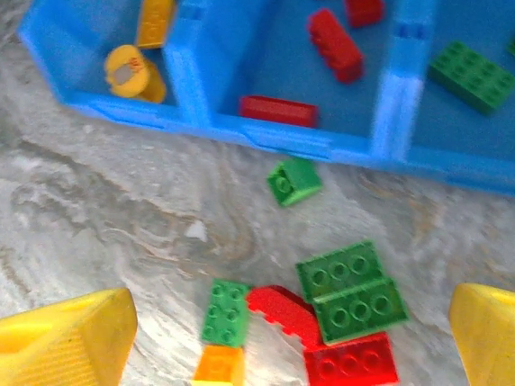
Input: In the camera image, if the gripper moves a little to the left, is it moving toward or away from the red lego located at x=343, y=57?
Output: away from
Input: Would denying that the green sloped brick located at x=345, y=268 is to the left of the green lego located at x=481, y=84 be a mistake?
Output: yes
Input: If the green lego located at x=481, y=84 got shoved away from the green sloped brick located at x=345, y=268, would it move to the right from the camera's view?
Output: yes
